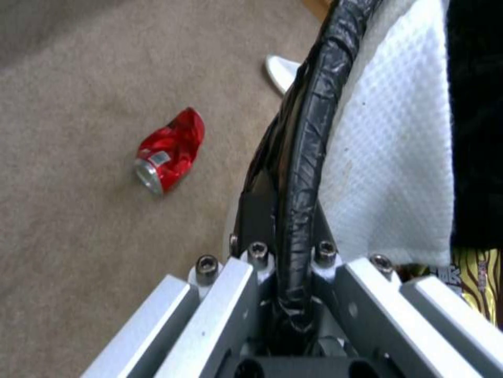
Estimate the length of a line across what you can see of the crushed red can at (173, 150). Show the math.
Actual size ≈ 7.8 cm
Endpoints: (154, 132), (190, 167)
Size in the image = √((190 - 154)² + (167 - 132)²) = 50 px
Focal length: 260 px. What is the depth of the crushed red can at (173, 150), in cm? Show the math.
Distance from the camera = focal length × actual size / size in the image = 260 × 7.8 / 50 = 40.6 cm
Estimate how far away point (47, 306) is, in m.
0.293
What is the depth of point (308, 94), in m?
0.092
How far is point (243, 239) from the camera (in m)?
0.099
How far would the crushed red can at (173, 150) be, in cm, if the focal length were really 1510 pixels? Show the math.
Distance from the camera = focal length × actual size / size in the image = 1510 × 7.8 / 50 = 235.6 cm
